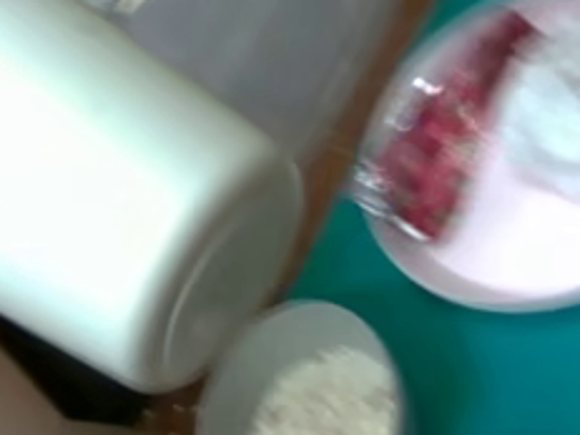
Camera-wise, the point at (264, 116) or the point at (302, 305), which is closer?
Answer:
the point at (302, 305)
Judging from the image, how far is the point at (252, 194) from the point at (264, 116)?
Answer:
~35.9 centimeters
If you measured straight from the point at (252, 154) to the point at (164, 257) with a ruler, what would you get?
Answer:
~2.9 centimeters
I need to know: is the point at (408, 202) over 30 centimeters from the camera? Yes or no?
Answer:
yes
Give me the depth of the point at (252, 194).
Answer:
~16.6 centimeters
